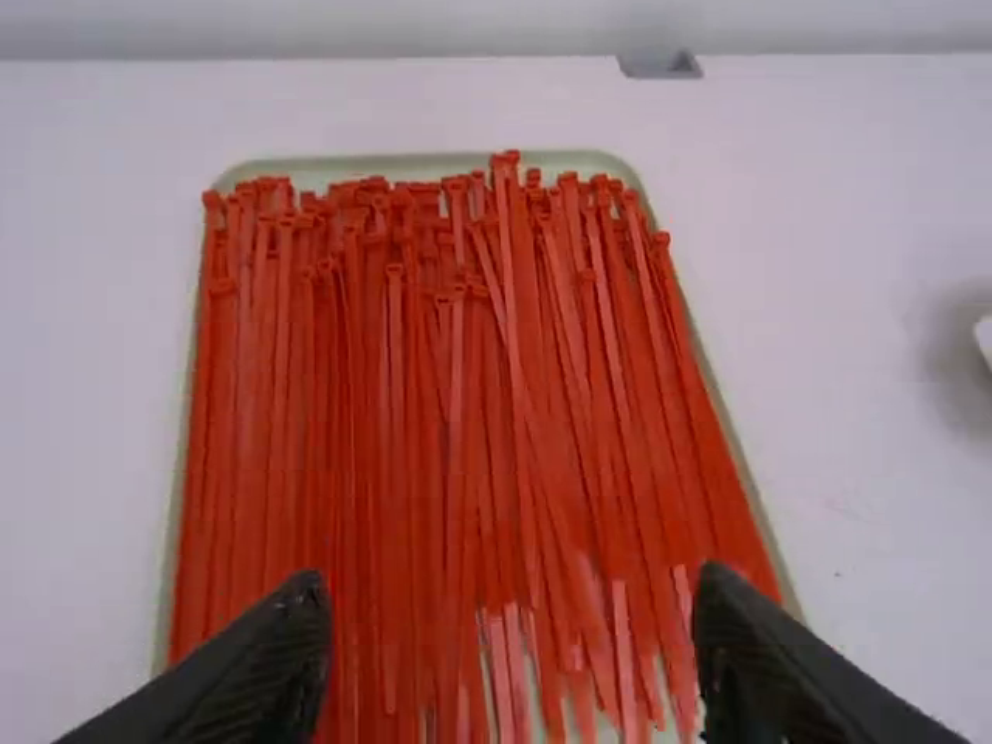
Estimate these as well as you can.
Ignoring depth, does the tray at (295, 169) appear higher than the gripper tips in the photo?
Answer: yes
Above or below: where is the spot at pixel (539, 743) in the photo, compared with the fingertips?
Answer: below
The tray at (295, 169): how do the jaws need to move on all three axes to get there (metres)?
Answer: 0.132 meters left; 0.024 meters up; 0.320 meters forward
